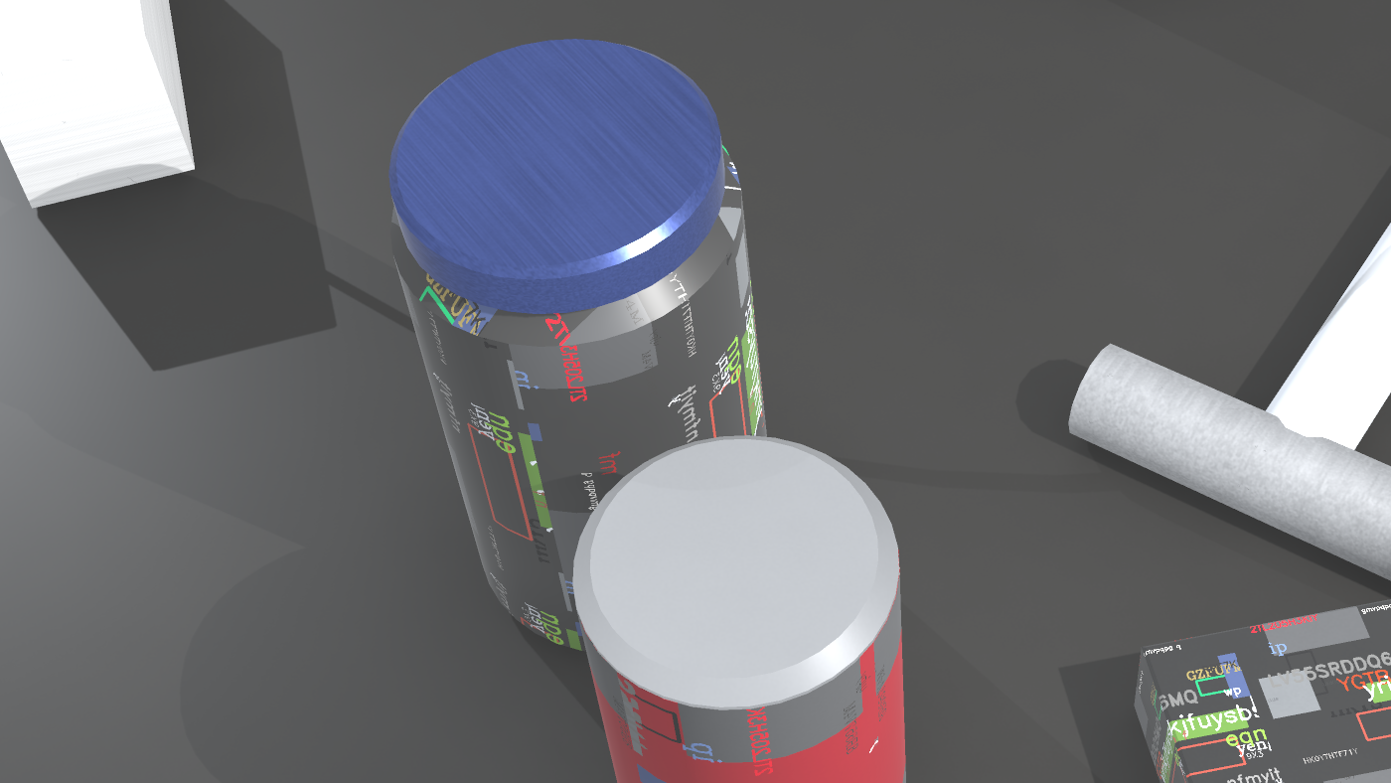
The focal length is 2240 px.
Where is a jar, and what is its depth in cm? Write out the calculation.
Pixel: (570, 292)
Edges: (431, 383), (751, 290)
Size in the image = sqrt((751 - 431)^2 + (383 - 290)^2) = 333 px
True size: about 7.6 cm
Depth = focal length * true size / size in the image = 2240 * 7.6 / 333 = 51.1 cm
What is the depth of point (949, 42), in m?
0.712
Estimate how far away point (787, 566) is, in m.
0.445
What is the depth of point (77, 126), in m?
0.679
